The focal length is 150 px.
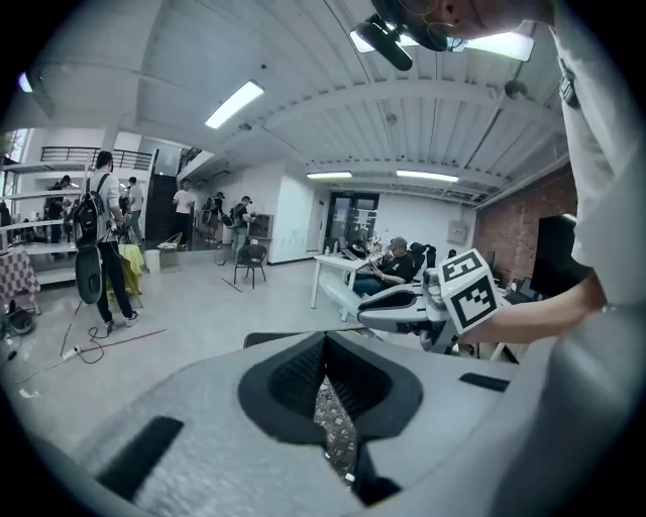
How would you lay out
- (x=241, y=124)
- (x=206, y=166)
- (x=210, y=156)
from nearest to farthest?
(x=241, y=124) → (x=210, y=156) → (x=206, y=166)

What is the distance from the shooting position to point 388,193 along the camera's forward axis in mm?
4365

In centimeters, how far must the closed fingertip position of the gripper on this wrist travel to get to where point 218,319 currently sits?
195.3

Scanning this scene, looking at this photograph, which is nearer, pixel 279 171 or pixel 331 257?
pixel 331 257

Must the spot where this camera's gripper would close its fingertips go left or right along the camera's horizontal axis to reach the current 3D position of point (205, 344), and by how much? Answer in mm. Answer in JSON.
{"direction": "left", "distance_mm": 1106}

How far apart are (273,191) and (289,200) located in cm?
48.0

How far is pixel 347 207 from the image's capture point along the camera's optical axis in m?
4.81

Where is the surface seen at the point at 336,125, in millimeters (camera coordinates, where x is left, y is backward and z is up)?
(-221, -2081, 2193)

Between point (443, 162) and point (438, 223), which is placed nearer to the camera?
point (443, 162)

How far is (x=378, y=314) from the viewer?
210 mm

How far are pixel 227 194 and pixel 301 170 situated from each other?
2789 mm

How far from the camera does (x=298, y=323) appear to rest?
5.685 feet

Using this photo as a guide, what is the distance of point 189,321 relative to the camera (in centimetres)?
129.2

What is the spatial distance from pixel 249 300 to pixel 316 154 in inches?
135.00

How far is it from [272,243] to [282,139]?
2.36 metres

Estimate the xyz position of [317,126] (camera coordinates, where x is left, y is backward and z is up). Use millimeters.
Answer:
(103, -2169, 2255)

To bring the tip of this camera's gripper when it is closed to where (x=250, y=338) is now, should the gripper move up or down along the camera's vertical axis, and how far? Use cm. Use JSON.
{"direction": "down", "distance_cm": 29.5}

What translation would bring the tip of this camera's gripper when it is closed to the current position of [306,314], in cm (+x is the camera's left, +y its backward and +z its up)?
(23.4, -183.5, -71.7)

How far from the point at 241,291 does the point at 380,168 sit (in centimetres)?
370.9

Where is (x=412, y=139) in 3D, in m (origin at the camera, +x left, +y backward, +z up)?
(-1.496, -1.976, 1.971)

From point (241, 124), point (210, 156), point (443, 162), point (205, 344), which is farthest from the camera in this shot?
point (210, 156)

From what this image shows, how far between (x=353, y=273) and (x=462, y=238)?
404.9 cm

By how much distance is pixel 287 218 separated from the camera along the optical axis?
3937mm

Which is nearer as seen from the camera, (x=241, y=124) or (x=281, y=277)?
(x=241, y=124)

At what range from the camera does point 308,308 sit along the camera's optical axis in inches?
83.18

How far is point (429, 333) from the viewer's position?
170 millimetres

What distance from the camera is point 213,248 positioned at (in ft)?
11.50
